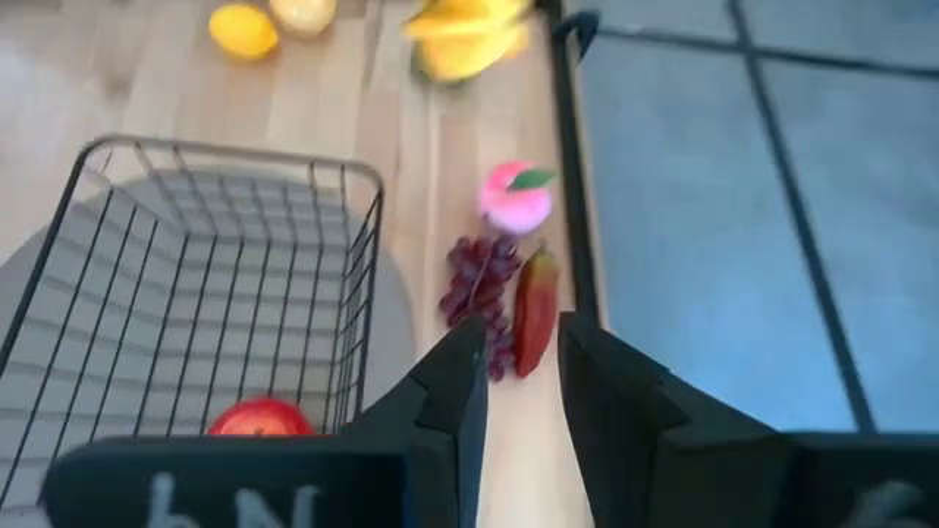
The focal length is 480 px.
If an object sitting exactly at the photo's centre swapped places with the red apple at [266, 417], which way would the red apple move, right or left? Right
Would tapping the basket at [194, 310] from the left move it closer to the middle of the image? Yes
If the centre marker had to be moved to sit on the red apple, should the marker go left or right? Left
